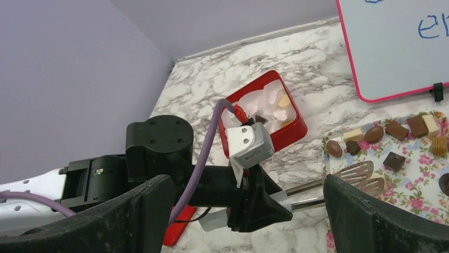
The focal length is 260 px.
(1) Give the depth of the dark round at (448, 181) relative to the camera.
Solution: 38.6 cm from the camera.
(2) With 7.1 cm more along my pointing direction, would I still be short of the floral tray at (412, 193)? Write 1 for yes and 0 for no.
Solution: 1
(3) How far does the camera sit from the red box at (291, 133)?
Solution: I'd say 54.9 cm.
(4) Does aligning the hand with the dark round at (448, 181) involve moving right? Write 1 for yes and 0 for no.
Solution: 1
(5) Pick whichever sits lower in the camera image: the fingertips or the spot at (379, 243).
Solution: The spot at (379, 243) is lower in the camera image.
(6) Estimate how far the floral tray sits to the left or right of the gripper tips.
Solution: 25.4 cm right.
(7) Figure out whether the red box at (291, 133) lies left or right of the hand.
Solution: Right for the red box at (291, 133).
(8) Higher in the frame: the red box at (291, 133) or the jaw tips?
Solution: In the frame, the red box at (291, 133) appears higher than the jaw tips.
